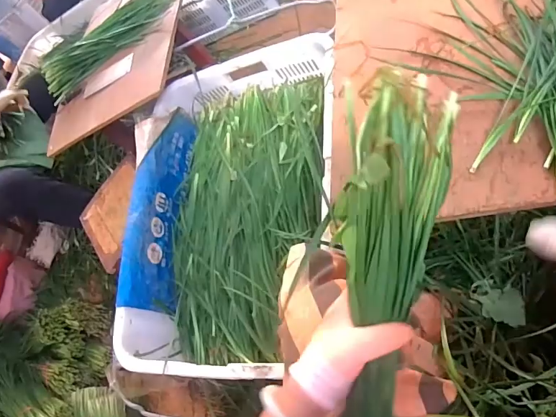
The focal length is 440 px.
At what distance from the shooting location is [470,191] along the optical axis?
1.774ft

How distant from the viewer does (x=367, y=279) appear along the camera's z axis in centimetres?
35.4

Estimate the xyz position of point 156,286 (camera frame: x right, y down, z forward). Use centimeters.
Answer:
(-26.4, 16.2, 91.9)

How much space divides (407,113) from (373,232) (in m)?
0.10

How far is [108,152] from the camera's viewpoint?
1.35m

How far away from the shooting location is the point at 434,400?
0.47m

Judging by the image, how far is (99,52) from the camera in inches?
44.45

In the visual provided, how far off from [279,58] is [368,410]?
79.2 cm

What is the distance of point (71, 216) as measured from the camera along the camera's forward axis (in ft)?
4.22

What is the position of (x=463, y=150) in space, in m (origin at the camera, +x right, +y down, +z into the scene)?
(0.251, -0.083, 0.565)

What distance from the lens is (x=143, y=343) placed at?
82.7 cm

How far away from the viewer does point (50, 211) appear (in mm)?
1270

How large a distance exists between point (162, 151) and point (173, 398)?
0.62 m

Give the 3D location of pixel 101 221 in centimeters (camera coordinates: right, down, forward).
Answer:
(-48.8, 2.8, 114.9)

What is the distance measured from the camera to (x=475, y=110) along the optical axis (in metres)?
0.58
